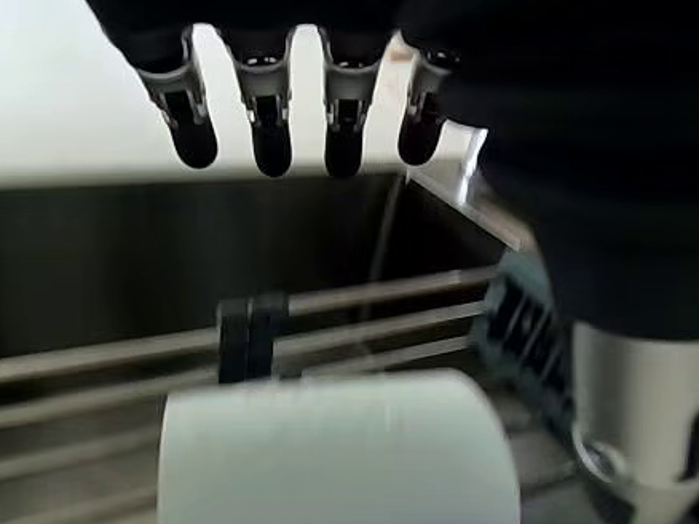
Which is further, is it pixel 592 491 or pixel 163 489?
pixel 163 489

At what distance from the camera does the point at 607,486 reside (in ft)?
0.240

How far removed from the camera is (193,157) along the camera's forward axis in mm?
167

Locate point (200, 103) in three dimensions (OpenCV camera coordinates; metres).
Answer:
(-0.046, -0.049, 0.156)

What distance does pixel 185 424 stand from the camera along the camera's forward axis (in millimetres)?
159

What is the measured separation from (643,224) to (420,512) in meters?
0.132

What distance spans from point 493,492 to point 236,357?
0.126 metres

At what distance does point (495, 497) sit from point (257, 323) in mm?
123

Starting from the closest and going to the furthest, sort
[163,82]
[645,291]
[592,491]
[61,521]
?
[645,291] → [592,491] → [163,82] → [61,521]

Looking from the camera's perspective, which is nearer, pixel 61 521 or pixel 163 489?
pixel 163 489

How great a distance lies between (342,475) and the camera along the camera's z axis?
15.4cm

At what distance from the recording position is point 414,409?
0.171m

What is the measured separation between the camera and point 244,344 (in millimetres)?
228

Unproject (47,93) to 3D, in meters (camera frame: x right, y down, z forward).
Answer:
(-0.282, -0.157, 0.467)

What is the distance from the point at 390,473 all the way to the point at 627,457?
101 mm

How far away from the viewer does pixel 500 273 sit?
318 mm

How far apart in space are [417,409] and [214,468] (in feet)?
0.229

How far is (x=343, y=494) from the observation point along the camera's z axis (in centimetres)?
15.2

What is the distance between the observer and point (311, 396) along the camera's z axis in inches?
6.90

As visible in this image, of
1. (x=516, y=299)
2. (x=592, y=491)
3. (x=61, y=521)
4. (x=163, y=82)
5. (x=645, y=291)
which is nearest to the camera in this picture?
(x=645, y=291)

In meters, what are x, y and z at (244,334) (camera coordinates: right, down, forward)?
(-0.048, 0.034, 0.227)

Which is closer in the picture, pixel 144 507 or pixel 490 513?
pixel 490 513

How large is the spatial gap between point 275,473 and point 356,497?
1.04 inches
